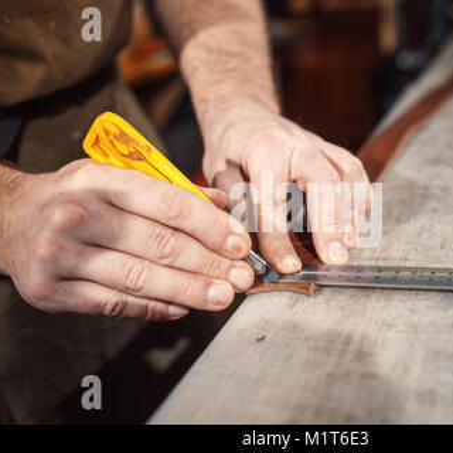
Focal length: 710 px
what is distance of the point at (374, 163) to the camera
I need it in m. Use a full sentence.

The estimated depth of the point at (374, 163) from the camera is 0.644 metres.

farther from camera: the point at (20, 9) or the point at (279, 310)? Use a full sentence.

When the point at (20, 9) and the point at (279, 310) are compared by camera distance, the farther is the point at (20, 9).

Give the depth of the yellow utility knife relative to the camera. I need it in m. Tell me briefly.

The depth of the yellow utility knife is 0.457 metres.

In this picture, how far from the camera is the metal ruler (m)? Tell me briefly.

The metal ruler sits 0.444 metres from the camera.

If I drew a straight line from the yellow utility knife at (147, 162) to the metal ruler at (421, 279), how long would it be (m)? Use a full sentence.

Going straight from the yellow utility knife at (147, 162) to the metal ruler at (421, 279) covers 0.189 metres.

How far off is the point at (62, 275) from whoever took this picture (m)? Use a full sentence.

Along the camera's viewing axis, the point at (62, 275) is 0.428 metres out.

